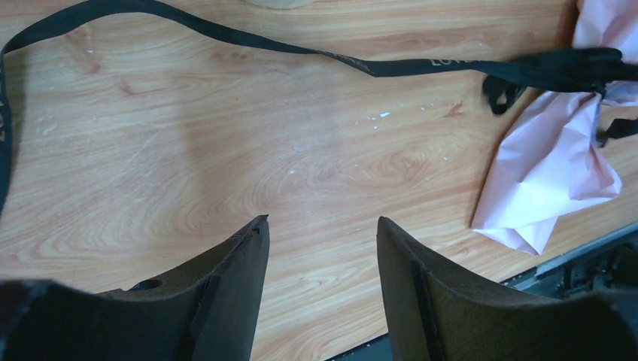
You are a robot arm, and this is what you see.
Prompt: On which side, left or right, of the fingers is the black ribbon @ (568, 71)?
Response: Pretty sure it's right.

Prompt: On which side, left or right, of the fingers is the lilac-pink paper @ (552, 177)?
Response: Pretty sure it's right.

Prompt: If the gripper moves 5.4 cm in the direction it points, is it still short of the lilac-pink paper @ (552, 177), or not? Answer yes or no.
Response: yes

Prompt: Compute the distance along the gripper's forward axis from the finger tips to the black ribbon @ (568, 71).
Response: Approximately 174 mm.

